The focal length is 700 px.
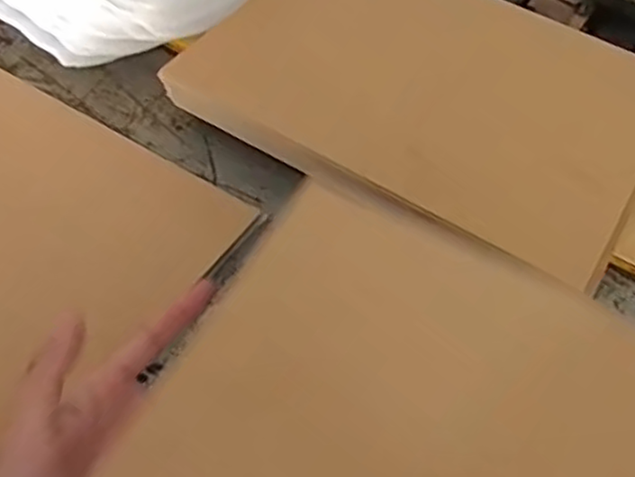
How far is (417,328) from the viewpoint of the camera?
1.188 feet

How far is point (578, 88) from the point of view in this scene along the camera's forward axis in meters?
0.513

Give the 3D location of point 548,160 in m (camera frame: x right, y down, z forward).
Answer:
(0.168, -0.058, 0.484)

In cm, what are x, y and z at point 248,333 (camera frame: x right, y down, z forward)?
(-2.9, 4.1, 32.2)

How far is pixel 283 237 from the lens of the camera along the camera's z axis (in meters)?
0.362

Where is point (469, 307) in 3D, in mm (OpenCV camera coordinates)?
(84, 36, 375)

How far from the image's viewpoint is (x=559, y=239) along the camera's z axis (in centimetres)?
44.9

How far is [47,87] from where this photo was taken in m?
0.610

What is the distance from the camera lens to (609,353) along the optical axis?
0.364 meters

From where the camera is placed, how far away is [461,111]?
1.639 ft

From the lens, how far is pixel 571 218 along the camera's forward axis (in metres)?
0.456

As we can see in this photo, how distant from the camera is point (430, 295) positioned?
14.73 inches
